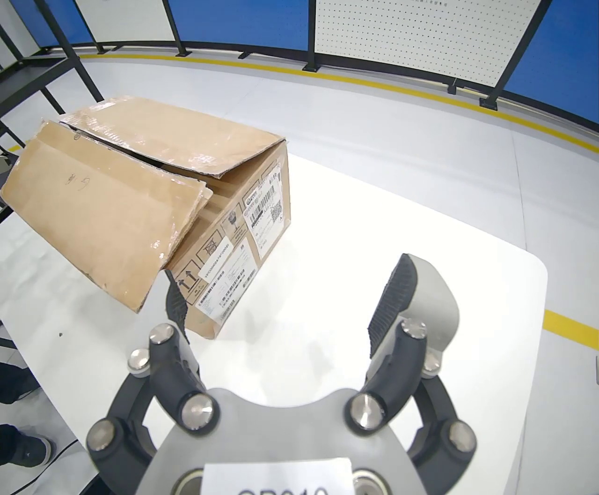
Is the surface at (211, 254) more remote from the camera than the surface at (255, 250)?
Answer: no
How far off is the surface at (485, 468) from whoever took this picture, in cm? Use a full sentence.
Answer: The surface at (485, 468) lies at roughly 22.6 centimetres from the camera.
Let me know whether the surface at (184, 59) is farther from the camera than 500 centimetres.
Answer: no
